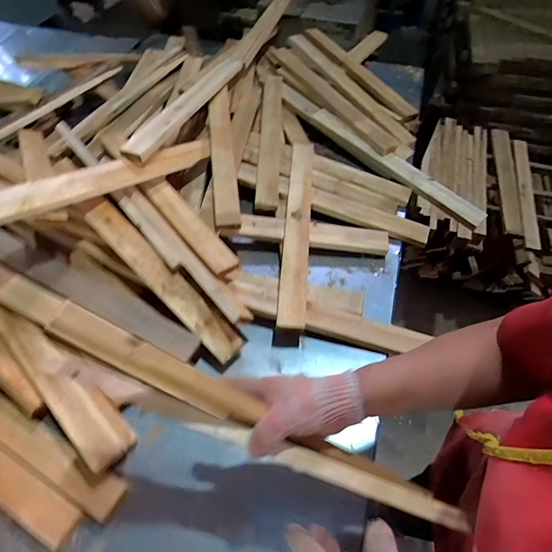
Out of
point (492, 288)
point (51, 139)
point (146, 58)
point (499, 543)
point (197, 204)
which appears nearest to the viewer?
point (499, 543)

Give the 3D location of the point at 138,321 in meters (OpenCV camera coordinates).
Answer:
(-0.240, 0.078, 0.653)

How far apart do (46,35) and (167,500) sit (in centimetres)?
200.5

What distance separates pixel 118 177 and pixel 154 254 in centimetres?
18.0

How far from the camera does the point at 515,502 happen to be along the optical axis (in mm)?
269

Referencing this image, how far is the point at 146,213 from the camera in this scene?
75.7cm

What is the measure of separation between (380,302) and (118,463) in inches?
21.86

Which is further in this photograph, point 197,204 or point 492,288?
point 492,288

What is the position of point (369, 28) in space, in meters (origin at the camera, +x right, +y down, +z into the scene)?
(0.406, -1.073, 1.629)

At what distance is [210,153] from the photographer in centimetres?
89.1

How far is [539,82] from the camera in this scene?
5.400 feet

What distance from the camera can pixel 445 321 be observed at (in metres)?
1.653

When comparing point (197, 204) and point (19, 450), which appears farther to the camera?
point (197, 204)

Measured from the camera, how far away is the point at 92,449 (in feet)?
1.809

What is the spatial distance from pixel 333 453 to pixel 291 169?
0.686 m

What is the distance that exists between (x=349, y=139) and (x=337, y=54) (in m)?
0.465

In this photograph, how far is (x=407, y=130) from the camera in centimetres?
107.3

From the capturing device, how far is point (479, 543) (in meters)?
0.300

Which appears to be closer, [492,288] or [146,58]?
[146,58]

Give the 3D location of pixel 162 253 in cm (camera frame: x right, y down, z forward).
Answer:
(-21.0, -4.3, 69.8)

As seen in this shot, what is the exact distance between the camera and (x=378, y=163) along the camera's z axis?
1.003 metres

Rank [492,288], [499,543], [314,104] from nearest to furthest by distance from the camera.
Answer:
[499,543]
[314,104]
[492,288]

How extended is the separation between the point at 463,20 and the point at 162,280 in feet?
7.179
